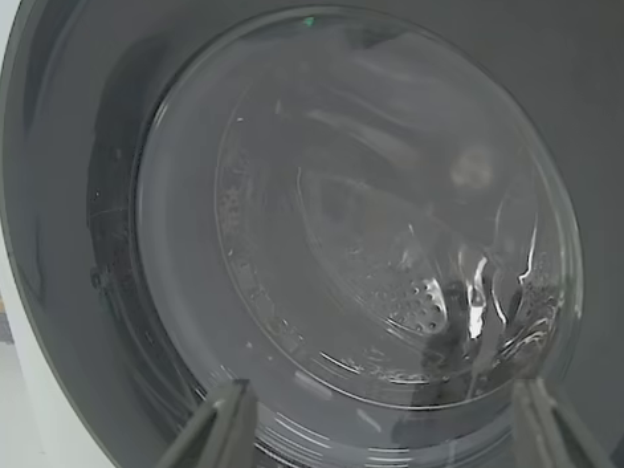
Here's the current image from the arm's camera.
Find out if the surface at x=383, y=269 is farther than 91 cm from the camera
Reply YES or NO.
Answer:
NO
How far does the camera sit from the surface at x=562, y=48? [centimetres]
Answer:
The camera is 29.7 cm from the surface at x=562, y=48.
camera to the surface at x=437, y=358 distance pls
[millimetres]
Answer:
Roughly 436 mm.
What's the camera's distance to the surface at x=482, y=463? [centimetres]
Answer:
Depth: 40.4 cm.
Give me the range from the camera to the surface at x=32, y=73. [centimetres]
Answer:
Somewhere near 43.5 cm.
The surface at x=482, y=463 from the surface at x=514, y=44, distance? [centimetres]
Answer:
Close to 25.6 cm.
